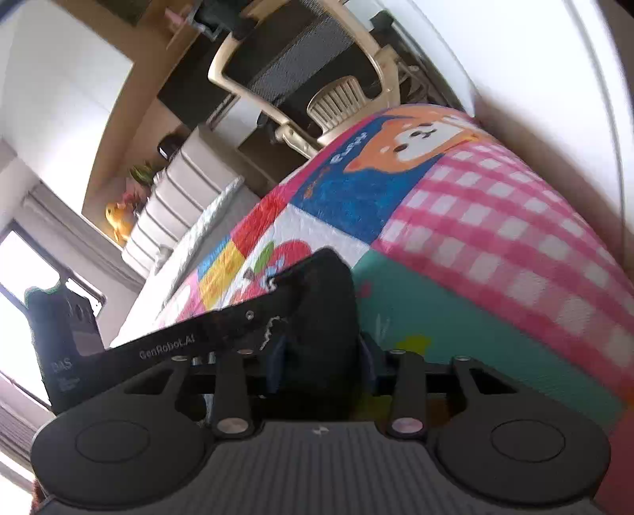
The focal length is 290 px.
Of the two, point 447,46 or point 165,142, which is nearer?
point 447,46

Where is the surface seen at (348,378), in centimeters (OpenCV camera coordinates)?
(1.2, 4.5, 11.8)

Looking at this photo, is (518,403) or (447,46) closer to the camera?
(518,403)

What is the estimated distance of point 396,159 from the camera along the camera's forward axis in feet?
0.838

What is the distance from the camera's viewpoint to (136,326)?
3.611 ft

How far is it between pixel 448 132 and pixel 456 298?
0.201 m

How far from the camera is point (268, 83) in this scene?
81.7 cm

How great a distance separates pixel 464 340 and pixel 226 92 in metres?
1.727

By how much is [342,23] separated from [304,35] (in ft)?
0.385

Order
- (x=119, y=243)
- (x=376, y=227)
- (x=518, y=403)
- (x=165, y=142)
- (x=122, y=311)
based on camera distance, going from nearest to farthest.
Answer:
(x=518, y=403)
(x=376, y=227)
(x=165, y=142)
(x=119, y=243)
(x=122, y=311)

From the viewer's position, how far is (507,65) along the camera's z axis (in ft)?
0.579

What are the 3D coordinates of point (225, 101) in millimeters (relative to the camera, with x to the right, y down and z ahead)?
(-531, -951, 1412)

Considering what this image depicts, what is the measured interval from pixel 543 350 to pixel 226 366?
0.110m

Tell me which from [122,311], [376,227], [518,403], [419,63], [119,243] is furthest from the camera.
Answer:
[122,311]

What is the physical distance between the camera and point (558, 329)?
0.084 m

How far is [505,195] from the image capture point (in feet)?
0.492

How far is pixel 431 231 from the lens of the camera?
0.553 feet

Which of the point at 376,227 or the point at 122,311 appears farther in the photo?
the point at 122,311

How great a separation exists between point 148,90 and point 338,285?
1.974 metres

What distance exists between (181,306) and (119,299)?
2738 mm

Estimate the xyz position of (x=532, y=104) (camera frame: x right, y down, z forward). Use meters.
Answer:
(0.188, -0.148, 0.182)

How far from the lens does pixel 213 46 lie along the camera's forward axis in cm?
120.2

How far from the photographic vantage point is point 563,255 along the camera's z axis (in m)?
0.101
